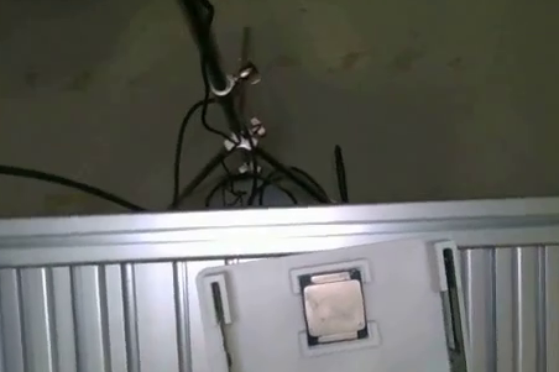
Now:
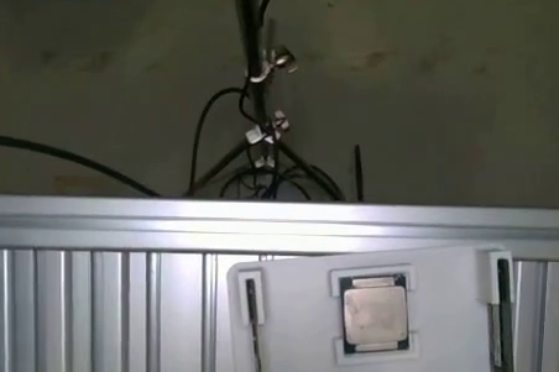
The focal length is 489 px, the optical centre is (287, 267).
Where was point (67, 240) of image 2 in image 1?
[46, 257]
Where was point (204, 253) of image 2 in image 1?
[174, 261]
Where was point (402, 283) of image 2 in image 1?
[357, 277]
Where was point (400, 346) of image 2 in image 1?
[359, 335]
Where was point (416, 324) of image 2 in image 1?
[373, 314]
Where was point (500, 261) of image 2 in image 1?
[445, 251]
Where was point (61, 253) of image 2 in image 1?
[42, 270]
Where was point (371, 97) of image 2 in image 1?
[348, 96]
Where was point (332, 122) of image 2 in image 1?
[311, 124]
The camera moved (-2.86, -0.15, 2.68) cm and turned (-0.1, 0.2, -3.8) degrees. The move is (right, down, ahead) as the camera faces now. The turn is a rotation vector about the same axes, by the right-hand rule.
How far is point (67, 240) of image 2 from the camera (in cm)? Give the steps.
In image 1: (46, 257)
Lens distortion: small
With the camera's turn undone = (46, 257) rotated by (0.1, -0.2, 3.8) degrees = (45, 240)
Parallax in x = 45 - 67 = -22 px
Pixels from centre = 45 - 287 = -242 px
Depth = (focal length * move right - pixels from centre * move ahead) / parallax = (489 * (-2.86) - (-242) * 2.68) / (-22) = (-1398.54 - (-648.56)) / (-22) = -749.98 / (-22) = 34.1 cm
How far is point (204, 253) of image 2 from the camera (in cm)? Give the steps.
In image 1: (174, 261)
Lens distortion: small
With the camera's turn undone = (174, 261) rotated by (0.1, -0.2, 3.8) degrees = (173, 253)
Parallax in x = 173 - 204 = -31 px
Pixels from centre = 173 - 287 = -114 px
Depth = (focal length * move right - pixels from centre * move ahead) / parallax = (489 * (-2.86) - (-114) * 2.68) / (-31) = (-1398.54 - (-305.52)) / (-31) = -1093.02 / (-31) = 35.3 cm
